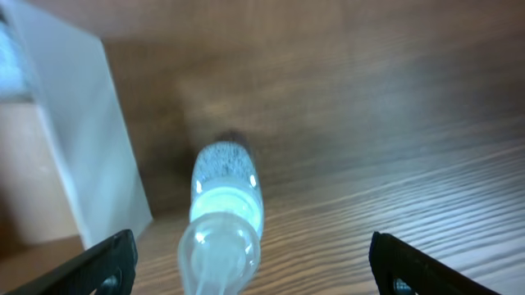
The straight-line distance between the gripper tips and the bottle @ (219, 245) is 4 cm.
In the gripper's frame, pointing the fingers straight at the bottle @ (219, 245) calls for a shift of 2 cm to the left and 3 cm down.
